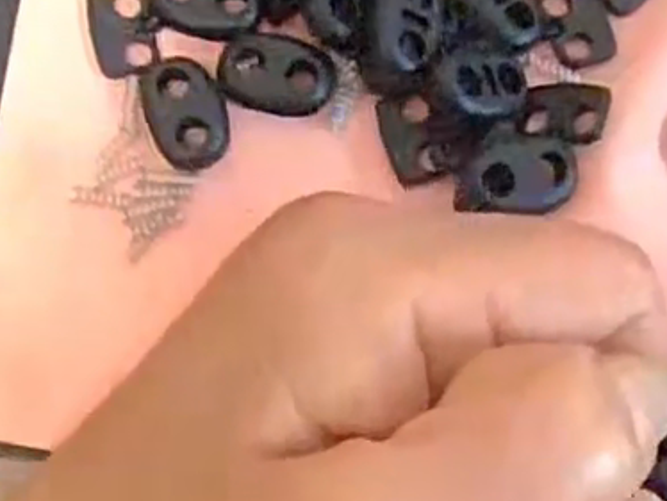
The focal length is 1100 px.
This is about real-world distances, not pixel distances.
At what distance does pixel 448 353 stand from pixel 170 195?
91 mm

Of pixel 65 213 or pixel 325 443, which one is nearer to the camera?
pixel 325 443

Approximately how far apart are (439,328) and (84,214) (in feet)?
0.315

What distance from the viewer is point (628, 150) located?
0.207 metres

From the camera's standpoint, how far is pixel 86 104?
0.692 feet

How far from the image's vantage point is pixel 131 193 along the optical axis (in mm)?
208

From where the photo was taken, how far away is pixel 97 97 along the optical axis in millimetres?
212

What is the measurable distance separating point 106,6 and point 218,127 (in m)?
0.033

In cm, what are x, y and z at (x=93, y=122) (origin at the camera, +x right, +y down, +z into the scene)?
(-4.6, -2.4, 21.1)

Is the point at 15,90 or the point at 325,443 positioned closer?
the point at 325,443

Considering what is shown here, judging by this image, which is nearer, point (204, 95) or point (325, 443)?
point (325, 443)

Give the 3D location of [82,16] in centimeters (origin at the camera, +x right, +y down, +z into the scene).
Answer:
(-4.8, -4.5, 21.4)

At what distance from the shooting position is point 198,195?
20.9 centimetres

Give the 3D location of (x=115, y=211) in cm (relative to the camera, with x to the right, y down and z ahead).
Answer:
(-4.1, -0.7, 20.7)

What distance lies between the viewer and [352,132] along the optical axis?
21.2 cm

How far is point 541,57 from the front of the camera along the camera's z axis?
21.4 cm

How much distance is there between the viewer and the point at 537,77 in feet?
0.701

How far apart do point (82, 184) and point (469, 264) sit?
93mm

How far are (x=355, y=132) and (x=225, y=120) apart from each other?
2.5 centimetres

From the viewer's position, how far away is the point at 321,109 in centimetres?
21.2

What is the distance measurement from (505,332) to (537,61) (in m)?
0.092
